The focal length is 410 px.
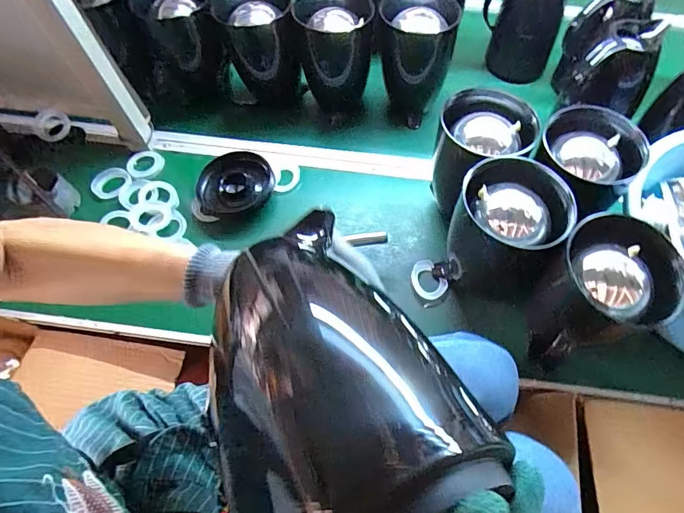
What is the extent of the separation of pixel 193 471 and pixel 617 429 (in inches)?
19.20

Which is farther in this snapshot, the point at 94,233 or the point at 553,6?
the point at 553,6

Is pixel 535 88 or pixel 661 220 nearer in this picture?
pixel 661 220

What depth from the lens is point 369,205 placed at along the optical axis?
27.77 inches

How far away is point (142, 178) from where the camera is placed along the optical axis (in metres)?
0.733

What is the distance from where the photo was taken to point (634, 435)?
483 mm

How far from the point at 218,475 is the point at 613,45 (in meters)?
0.749

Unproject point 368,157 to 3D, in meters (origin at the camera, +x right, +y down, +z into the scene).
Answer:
(0.051, -0.177, 0.734)

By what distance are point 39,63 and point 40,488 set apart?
2.253 ft

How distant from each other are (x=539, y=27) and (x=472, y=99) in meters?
0.412

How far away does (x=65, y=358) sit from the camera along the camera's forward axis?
2.102 feet

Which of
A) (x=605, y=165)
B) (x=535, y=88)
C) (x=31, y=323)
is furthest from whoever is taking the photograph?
(x=535, y=88)

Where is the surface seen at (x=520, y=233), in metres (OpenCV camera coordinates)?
(0.218, -0.028, 0.480)

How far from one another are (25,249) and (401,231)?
469mm

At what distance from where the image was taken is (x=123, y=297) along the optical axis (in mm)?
371

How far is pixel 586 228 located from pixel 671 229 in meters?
0.223

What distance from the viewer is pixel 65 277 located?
0.361 m

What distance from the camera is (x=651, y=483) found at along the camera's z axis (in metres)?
0.456

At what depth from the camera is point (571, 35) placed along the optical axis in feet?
2.293

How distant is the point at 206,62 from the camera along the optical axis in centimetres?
77.7

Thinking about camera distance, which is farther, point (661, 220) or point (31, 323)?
point (31, 323)

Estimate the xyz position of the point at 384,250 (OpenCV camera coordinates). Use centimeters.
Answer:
(7.1, -1.1, 65.6)

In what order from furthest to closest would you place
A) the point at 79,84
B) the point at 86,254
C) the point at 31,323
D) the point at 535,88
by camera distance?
the point at 535,88
the point at 79,84
the point at 31,323
the point at 86,254
